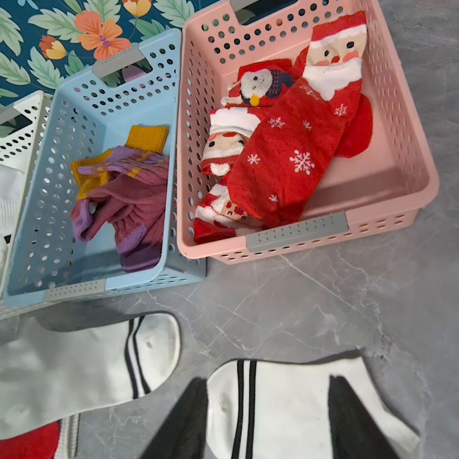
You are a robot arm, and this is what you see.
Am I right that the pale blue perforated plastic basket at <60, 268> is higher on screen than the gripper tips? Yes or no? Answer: Yes
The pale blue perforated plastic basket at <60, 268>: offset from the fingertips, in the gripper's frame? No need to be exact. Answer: 0.25 m to the left, 0.13 m down, 0.25 m forward
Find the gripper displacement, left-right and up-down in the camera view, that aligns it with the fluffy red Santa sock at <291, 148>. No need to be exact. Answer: 0.03 m to the right, 0.02 m up
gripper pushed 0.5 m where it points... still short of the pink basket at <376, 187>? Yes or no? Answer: No
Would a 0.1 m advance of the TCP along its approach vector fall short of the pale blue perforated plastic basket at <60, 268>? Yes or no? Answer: Yes
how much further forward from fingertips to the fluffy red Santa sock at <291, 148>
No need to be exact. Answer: About 0.23 m
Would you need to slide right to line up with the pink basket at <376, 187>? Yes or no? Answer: Yes
